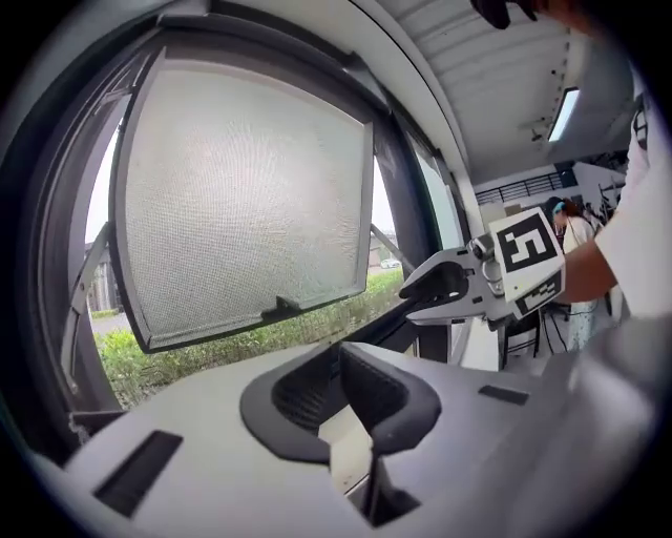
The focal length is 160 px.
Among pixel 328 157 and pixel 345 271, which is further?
pixel 345 271

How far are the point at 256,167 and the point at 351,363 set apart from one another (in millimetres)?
488

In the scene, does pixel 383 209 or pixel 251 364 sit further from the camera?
pixel 383 209

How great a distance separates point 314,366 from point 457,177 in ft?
11.996

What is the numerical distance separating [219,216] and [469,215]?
3.454 metres

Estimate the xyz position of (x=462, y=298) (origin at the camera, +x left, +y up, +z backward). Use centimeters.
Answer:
(-14.6, -3.6, -15.2)

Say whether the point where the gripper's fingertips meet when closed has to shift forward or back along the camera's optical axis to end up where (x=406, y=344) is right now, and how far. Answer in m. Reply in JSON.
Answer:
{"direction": "forward", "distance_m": 0.258}

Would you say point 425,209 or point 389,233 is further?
point 389,233

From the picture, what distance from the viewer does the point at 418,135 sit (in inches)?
54.30

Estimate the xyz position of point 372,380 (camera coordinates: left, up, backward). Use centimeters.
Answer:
(-2.0, -6.1, -7.3)

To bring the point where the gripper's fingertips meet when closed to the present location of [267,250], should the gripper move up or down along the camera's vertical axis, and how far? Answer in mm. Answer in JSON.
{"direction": "up", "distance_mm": 103}

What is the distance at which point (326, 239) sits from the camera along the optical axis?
582mm

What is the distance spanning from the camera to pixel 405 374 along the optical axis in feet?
0.211

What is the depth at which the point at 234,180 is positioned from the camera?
1.118ft

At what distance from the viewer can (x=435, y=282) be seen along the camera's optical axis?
21.4cm

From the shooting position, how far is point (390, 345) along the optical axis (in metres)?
0.298

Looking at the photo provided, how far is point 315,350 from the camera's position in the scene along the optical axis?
93mm

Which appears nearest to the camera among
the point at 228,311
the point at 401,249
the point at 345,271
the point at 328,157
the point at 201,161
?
the point at 201,161

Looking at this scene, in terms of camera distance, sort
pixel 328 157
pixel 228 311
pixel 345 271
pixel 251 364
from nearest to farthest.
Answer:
pixel 251 364 < pixel 228 311 < pixel 328 157 < pixel 345 271

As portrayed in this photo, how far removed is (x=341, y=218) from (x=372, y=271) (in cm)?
28.2

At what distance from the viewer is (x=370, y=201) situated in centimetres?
63.6

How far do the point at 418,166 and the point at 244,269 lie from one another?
0.717 meters

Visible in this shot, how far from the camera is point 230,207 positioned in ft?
1.156

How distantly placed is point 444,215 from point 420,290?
5.167ft

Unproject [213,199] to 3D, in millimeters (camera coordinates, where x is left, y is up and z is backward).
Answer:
(300, 170, -320)

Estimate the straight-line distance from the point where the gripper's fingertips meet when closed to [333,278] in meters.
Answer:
0.535

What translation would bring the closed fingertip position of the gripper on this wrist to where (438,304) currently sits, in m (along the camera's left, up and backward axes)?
(-0.117, 0.009, -0.060)
